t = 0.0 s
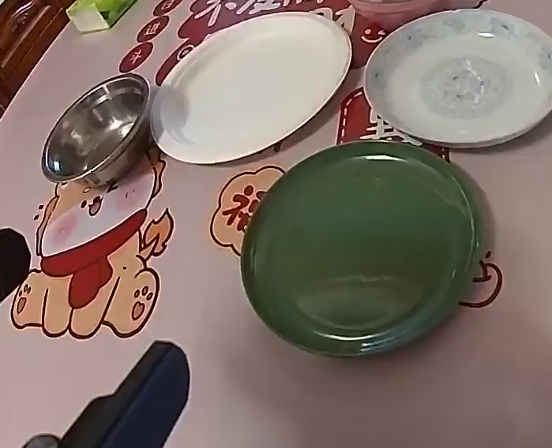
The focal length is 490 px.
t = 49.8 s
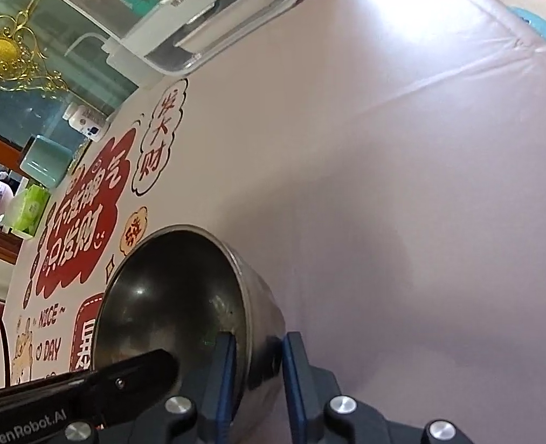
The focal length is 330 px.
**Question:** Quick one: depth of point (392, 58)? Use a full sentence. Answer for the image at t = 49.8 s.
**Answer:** The distance from the camera to point (392, 58) is 0.221 meters.

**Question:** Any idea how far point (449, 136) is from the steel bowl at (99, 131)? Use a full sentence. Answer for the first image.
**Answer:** From point (449, 136) to the steel bowl at (99, 131) it is 0.406 meters.

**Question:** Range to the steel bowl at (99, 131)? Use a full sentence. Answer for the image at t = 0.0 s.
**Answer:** The scene depth at the steel bowl at (99, 131) is 0.554 meters.

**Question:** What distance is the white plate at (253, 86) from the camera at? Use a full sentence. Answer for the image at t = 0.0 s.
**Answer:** Along the camera's viewing axis, the white plate at (253, 86) is 0.504 meters out.

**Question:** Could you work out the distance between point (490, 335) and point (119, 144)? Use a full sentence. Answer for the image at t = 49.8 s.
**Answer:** The 3D distance between point (490, 335) and point (119, 144) comes to 0.561 meters.

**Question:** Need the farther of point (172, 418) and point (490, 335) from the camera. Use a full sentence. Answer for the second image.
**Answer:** For point (172, 418) versus point (490, 335), the deeper object is point (490, 335).

